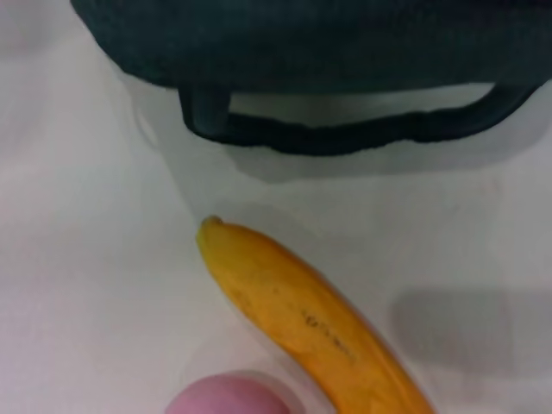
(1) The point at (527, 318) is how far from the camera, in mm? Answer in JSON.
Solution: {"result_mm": 248}
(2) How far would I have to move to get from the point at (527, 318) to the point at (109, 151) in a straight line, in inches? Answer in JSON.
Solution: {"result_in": 8.6}
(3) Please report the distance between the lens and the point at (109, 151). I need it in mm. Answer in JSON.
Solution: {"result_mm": 264}
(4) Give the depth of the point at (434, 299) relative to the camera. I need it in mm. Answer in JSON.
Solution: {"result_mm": 248}
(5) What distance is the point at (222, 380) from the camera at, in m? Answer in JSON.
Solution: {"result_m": 0.223}
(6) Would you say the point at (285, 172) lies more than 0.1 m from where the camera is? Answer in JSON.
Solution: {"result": true}
